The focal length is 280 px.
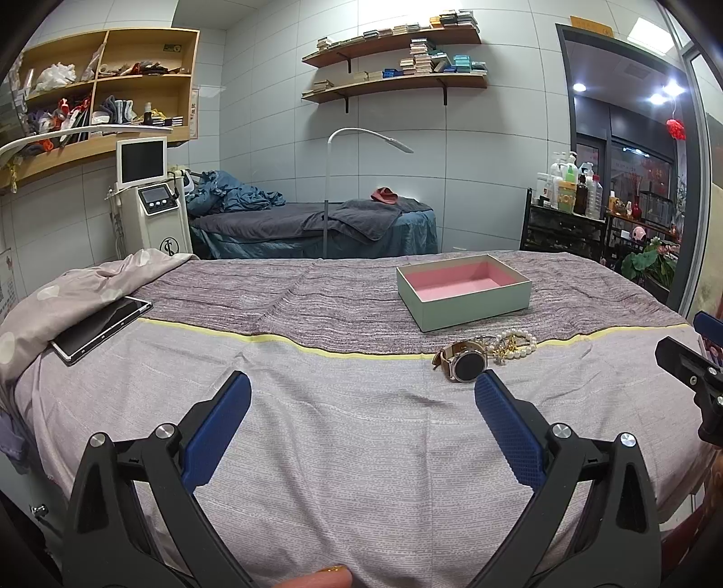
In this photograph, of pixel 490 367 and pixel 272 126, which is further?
pixel 272 126

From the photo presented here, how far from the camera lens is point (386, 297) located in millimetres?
509

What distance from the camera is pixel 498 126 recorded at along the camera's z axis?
1.196 m

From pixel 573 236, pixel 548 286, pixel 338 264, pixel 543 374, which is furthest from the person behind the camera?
pixel 573 236

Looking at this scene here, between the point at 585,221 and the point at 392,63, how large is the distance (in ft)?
4.791

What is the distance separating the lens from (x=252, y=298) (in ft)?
1.640

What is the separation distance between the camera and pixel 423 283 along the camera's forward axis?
0.520 metres

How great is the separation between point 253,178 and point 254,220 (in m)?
1.124

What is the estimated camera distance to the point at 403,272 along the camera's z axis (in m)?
0.507

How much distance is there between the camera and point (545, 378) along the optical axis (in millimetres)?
250

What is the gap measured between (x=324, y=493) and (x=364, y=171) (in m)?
1.822

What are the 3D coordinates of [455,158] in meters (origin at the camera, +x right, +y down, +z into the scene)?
(0.542, -0.765, 1.402)

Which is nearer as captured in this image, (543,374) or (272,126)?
(543,374)

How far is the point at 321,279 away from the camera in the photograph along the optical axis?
0.582 metres

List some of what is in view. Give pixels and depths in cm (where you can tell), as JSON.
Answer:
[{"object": "wristwatch", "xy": [467, 364], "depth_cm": 27.9}, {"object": "tablet", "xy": [102, 327]}, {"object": "pearl bracelet", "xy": [518, 346]}, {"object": "floor lamp", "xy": [325, 219], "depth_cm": 100.6}, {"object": "white machine", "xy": [151, 203], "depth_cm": 109.1}, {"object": "pale green box", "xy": [465, 291]}]

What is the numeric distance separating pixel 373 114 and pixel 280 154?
0.887 m

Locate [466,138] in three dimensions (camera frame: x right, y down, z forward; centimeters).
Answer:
(59.8, -86.6, 131.9)

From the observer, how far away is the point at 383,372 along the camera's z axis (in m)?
0.319
